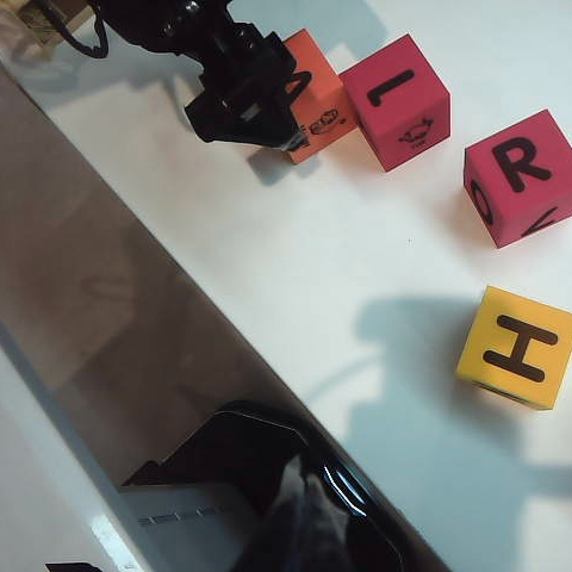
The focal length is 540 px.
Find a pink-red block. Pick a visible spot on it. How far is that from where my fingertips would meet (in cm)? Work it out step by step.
Where the fingertips would meet: at (304, 495), depth ≈ 9.6 cm
Pink-red block: at (402, 101), depth ≈ 32.1 cm
Ahead = object depth - fingertip depth = 32.1 - 9.6 = 22.5 cm
Right of the fingertips ≈ 3.7 cm
Down from the fingertips ≈ -14.5 cm
Total distance = √(ahead² + right² + down²) = √(22.5² + 3.7² + (-14.5)²) = 27.0 cm
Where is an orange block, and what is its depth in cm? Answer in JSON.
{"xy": [322, 110], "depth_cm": 34.4}
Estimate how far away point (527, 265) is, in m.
0.338
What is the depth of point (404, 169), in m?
0.367
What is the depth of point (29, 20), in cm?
41.9
